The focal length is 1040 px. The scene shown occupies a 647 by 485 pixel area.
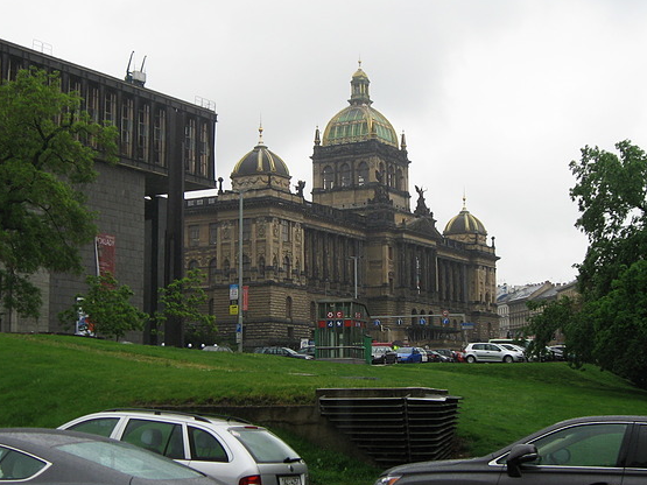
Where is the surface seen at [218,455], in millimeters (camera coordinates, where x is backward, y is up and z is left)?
(-12432, -2544, 1255)

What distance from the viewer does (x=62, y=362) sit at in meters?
29.6

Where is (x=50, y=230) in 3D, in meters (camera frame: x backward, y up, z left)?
(-45.73, 0.54, 11.96)

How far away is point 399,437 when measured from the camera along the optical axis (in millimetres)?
20271

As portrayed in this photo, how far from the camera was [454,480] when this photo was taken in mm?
10582

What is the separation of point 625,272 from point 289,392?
99.8ft

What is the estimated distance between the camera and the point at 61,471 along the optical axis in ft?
28.8

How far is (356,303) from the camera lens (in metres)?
53.2

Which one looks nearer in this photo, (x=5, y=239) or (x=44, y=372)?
(x=44, y=372)

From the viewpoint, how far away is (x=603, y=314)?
48.5 meters

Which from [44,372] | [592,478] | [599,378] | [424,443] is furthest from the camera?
[599,378]

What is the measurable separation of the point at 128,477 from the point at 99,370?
65.4 feet

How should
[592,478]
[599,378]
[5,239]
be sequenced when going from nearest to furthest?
[592,478] → [5,239] → [599,378]

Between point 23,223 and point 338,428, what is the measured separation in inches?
1080

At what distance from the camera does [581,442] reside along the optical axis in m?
10.5

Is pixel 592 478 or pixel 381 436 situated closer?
pixel 592 478

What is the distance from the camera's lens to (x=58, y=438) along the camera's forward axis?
9.48 metres

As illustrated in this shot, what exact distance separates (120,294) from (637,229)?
26.3 metres

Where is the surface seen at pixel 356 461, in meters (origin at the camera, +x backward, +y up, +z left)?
(-20.37, -4.28, -0.64)

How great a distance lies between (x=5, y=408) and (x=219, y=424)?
13024mm

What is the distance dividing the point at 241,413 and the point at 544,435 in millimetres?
11389

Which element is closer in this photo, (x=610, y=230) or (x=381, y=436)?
(x=381, y=436)

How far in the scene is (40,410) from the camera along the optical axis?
2376 centimetres
